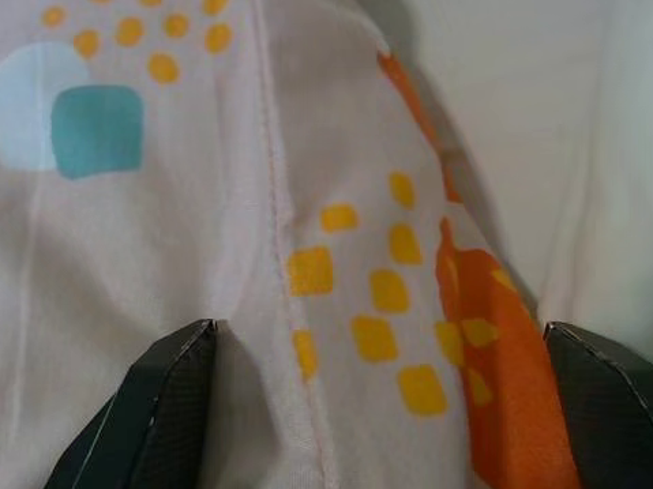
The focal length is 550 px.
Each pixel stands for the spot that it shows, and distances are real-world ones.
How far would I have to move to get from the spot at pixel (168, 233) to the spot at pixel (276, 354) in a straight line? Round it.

4 cm

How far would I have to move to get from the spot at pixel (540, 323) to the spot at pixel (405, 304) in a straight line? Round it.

4 cm

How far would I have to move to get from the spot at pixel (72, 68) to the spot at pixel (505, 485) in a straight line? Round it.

13 cm

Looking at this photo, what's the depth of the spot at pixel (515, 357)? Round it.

11 cm

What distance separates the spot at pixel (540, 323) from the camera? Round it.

12 cm

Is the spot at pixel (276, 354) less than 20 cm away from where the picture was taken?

yes

